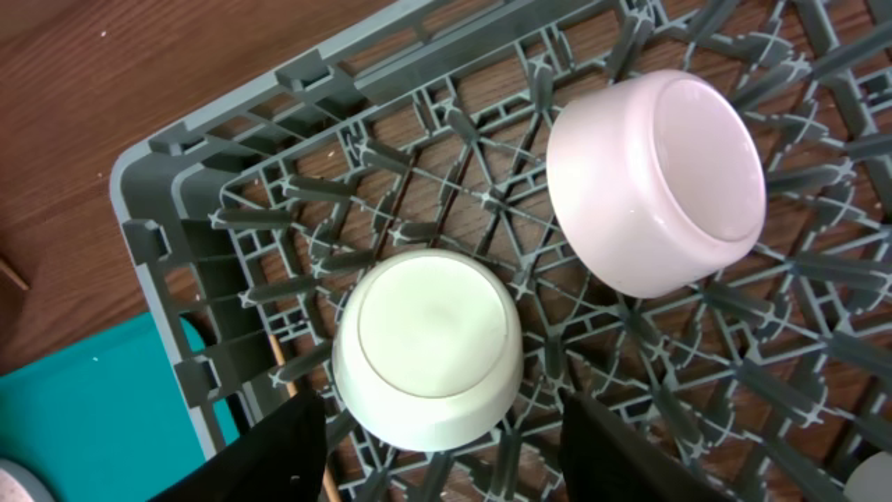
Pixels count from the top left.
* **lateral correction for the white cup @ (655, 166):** right by 9 centimeters
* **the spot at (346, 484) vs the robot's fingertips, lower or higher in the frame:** lower
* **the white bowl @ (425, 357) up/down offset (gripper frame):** down by 8 centimeters
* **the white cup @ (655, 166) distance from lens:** 19 centimeters
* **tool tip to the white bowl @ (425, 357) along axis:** 12 centimeters
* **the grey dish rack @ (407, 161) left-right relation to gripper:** left
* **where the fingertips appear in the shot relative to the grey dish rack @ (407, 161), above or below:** below
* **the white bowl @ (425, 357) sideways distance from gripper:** left by 1 centimeter
